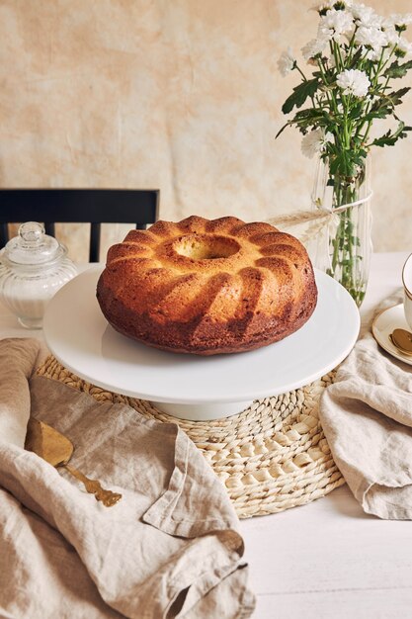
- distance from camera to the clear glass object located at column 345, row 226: 1.291 m
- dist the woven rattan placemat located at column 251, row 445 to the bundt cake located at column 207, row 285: 0.170 m
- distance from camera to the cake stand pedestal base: 1.115 m
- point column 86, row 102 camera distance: 1.728 m
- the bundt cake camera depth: 1.072 m
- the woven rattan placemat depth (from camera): 1.097 m
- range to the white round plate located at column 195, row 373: 1.061 m
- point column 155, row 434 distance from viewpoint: 1.077 m
